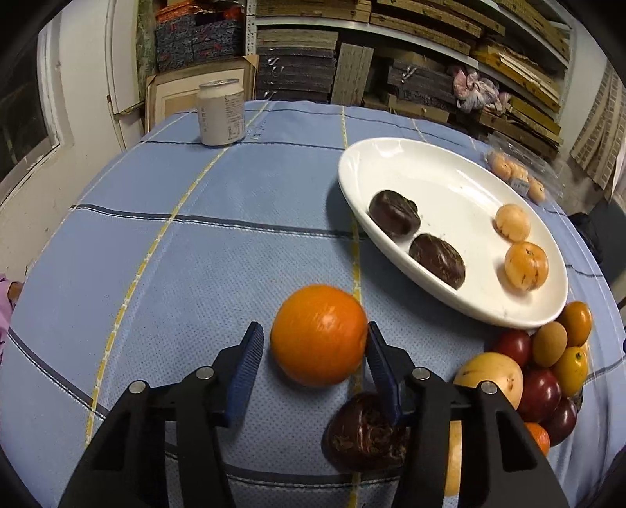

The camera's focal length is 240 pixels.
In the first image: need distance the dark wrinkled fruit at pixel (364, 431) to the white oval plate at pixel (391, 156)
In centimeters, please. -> ~26.2 cm.
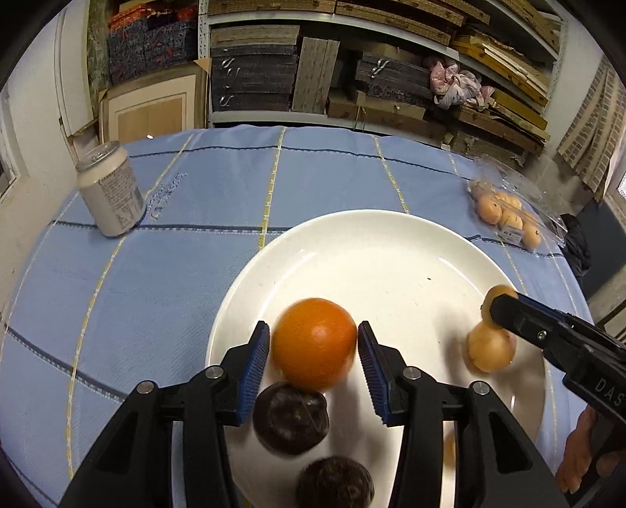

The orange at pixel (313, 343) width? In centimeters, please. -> ~4.2 cm.
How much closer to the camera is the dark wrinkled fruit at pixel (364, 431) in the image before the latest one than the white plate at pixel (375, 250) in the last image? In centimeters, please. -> 11.4 cm.
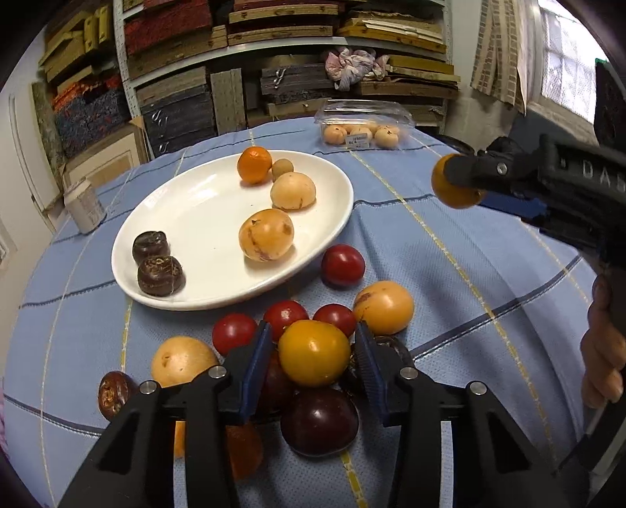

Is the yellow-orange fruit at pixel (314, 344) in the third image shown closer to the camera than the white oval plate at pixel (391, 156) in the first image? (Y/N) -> Y.
